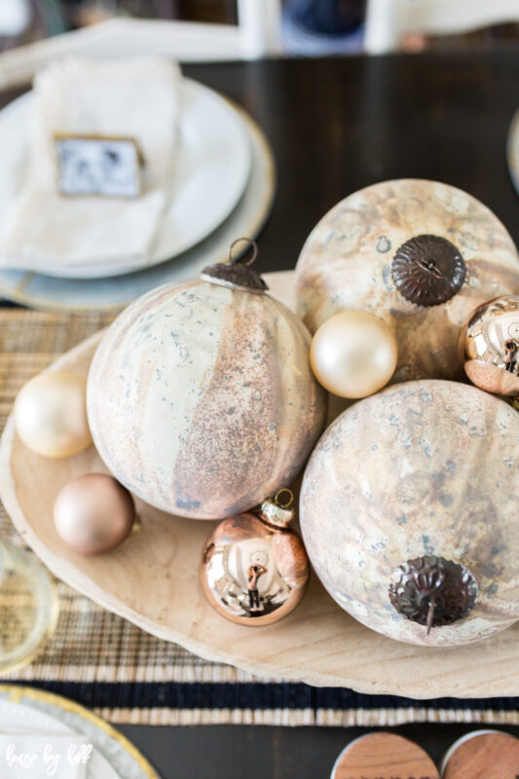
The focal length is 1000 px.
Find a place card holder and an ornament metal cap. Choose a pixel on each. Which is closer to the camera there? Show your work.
Place card holder: pixel (98, 166), depth ≈ 87.4 cm
Ornament metal cap: pixel (432, 591), depth ≈ 55.3 cm
Comparison: 55.3 < 87.4
Closer to the camera: ornament metal cap
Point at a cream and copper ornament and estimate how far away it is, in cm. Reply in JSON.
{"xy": [204, 395], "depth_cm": 59.4}
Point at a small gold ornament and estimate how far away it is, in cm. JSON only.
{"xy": [256, 565], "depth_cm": 61.3}
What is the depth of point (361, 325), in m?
0.613
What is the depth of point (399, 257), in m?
0.631
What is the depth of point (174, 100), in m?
0.926
